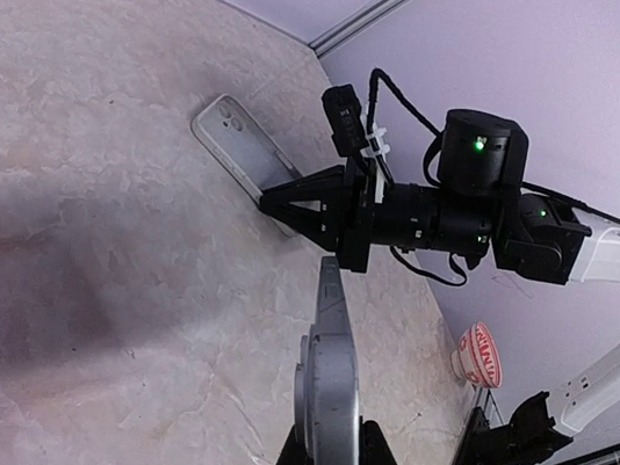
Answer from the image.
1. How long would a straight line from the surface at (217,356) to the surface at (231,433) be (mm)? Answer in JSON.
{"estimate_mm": 53}
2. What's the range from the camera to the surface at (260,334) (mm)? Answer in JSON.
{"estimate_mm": 308}
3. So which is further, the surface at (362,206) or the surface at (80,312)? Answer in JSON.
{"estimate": "surface at (362,206)"}
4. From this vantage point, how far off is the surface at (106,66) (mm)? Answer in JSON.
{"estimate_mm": 288}
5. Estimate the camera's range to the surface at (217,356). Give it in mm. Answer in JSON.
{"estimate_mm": 265}
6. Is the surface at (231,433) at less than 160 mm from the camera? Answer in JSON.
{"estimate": false}
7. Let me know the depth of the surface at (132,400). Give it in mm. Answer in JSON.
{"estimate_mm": 201}
